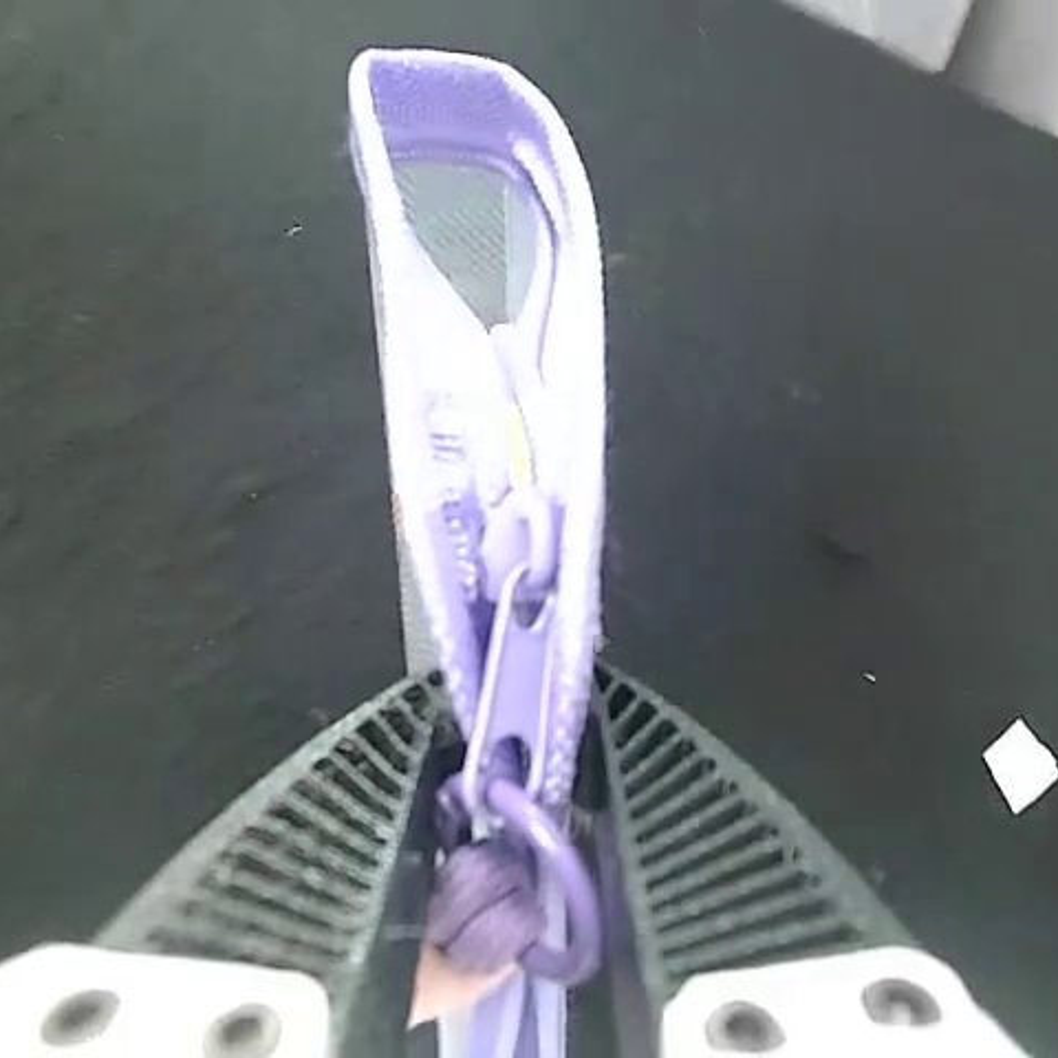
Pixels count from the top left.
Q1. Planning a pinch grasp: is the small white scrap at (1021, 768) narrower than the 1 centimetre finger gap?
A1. no

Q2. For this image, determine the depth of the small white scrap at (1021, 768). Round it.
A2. 35 centimetres

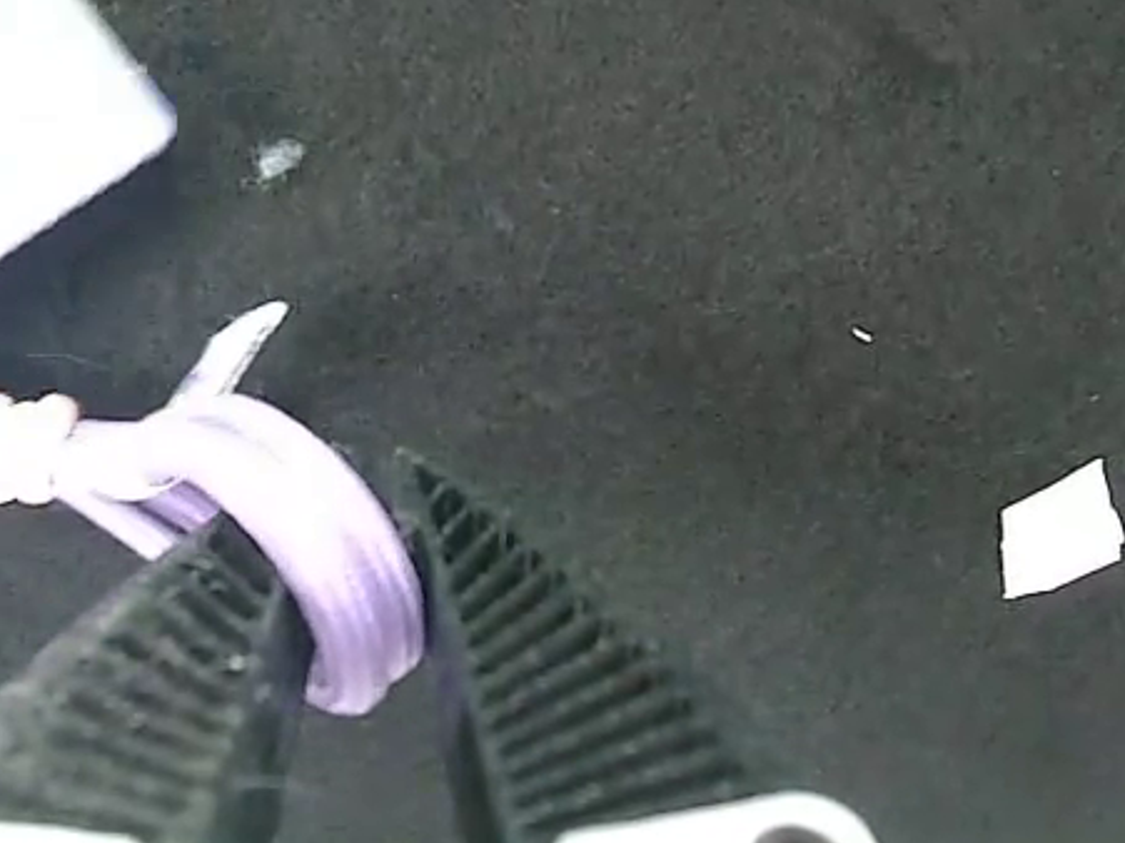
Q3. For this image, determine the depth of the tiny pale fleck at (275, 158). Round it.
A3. 18 centimetres

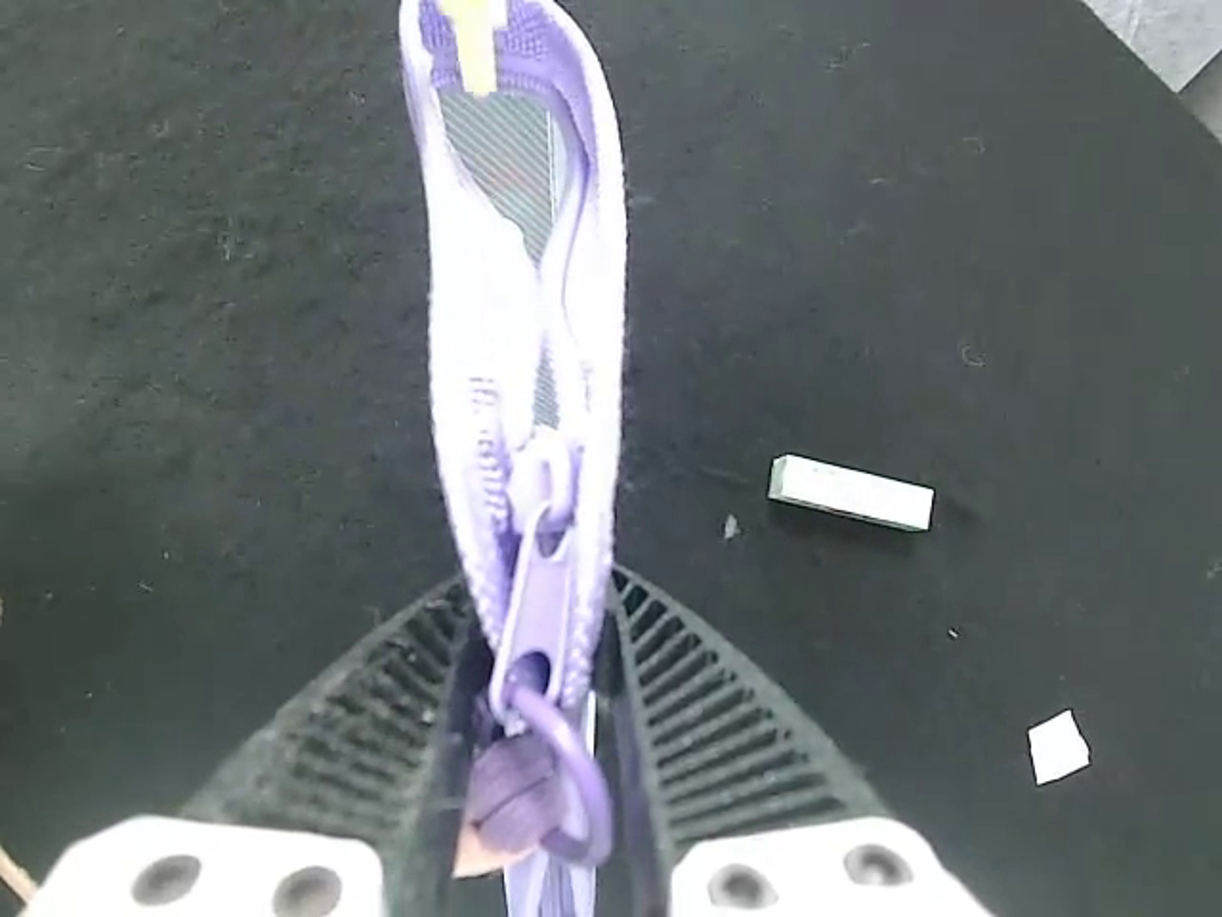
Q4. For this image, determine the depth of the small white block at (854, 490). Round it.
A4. 32 centimetres

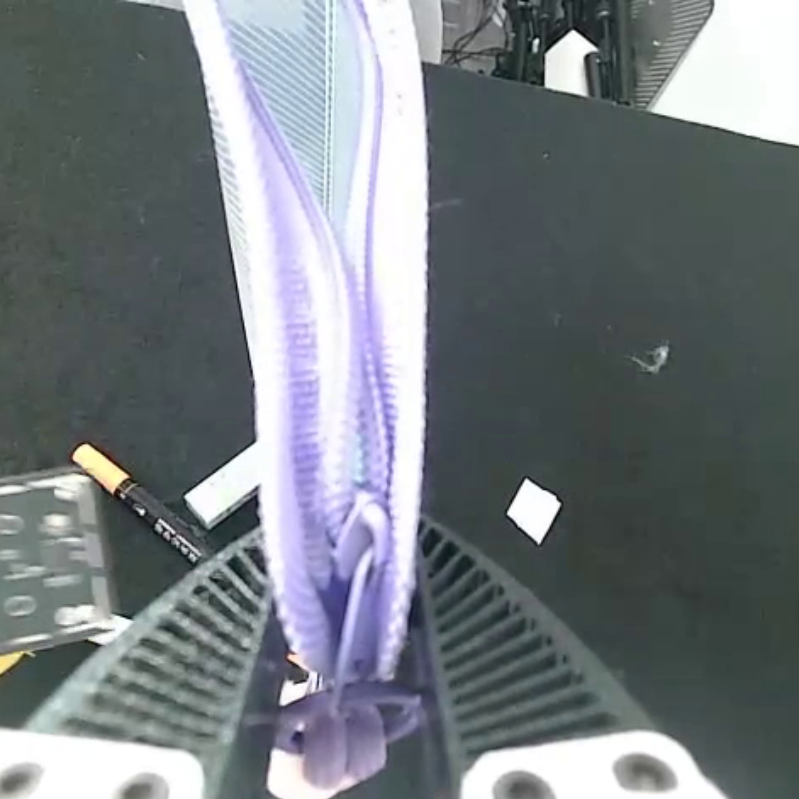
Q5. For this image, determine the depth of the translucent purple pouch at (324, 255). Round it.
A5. 11 centimetres

